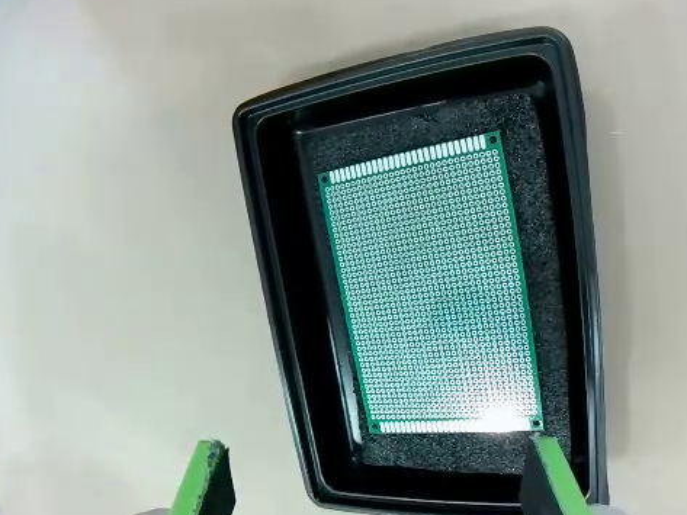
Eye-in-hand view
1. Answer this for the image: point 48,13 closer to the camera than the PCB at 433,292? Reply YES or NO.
NO
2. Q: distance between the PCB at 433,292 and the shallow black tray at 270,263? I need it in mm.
69 millimetres
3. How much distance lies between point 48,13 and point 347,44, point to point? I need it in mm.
249 millimetres
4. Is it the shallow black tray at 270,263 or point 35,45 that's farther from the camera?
point 35,45
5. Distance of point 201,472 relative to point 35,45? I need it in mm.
354 millimetres
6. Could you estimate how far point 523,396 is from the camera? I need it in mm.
198 millimetres
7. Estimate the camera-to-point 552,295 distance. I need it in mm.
188 millimetres
